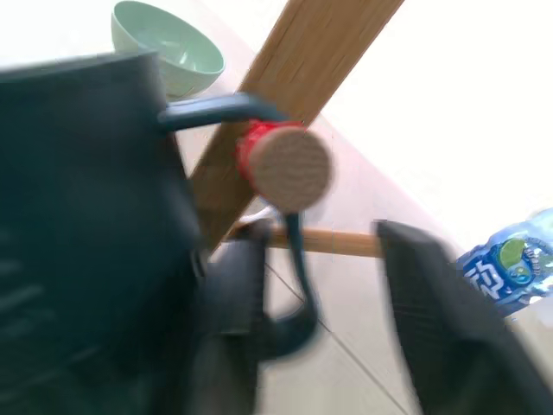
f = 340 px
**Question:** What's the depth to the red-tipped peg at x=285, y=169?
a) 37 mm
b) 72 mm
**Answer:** b) 72 mm

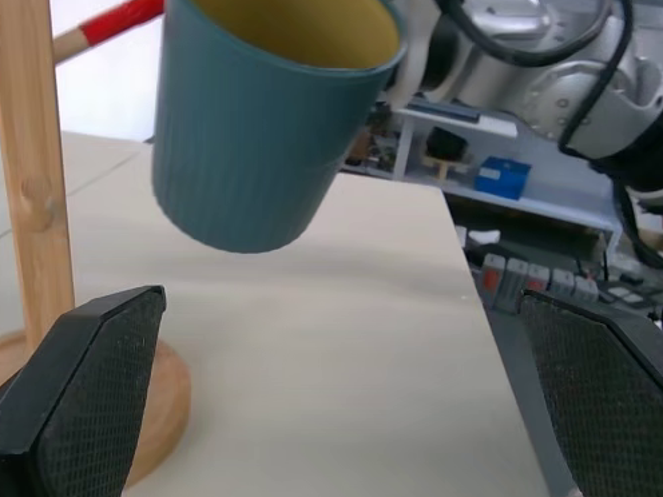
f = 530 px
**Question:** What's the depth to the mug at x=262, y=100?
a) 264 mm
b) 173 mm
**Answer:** b) 173 mm

